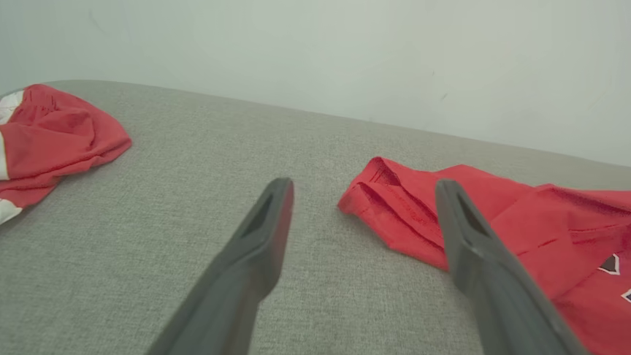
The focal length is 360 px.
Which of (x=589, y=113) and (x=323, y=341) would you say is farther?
(x=589, y=113)

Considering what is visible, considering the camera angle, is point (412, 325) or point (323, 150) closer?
point (412, 325)

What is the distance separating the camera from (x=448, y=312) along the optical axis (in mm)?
213

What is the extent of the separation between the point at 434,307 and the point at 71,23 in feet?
2.242

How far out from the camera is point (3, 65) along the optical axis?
63.2 cm

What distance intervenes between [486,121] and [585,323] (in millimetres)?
523

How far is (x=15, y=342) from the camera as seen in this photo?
17.9 cm

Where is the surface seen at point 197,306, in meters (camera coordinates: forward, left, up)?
(0.068, 0.022, -0.024)

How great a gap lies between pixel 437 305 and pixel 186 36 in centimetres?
56.8

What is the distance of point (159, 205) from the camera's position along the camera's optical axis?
263 mm

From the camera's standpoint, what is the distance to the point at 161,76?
0.632 metres

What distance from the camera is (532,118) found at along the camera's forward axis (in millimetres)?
647

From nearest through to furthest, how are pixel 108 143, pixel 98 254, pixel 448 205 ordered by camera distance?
pixel 448 205
pixel 98 254
pixel 108 143

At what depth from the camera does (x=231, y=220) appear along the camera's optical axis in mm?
257

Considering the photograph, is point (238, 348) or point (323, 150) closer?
point (238, 348)

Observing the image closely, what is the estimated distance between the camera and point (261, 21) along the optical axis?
581 millimetres

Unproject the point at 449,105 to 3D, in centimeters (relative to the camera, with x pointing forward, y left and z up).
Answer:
(64.1, -25.1, 13.5)

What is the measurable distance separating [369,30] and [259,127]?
1.012 feet

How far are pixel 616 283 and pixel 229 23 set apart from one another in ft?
1.954

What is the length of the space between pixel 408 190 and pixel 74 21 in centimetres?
61.1

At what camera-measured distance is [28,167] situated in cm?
25.4

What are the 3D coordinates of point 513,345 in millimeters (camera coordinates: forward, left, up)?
(60, -36, -30)

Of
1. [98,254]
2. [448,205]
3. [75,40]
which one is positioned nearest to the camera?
[448,205]
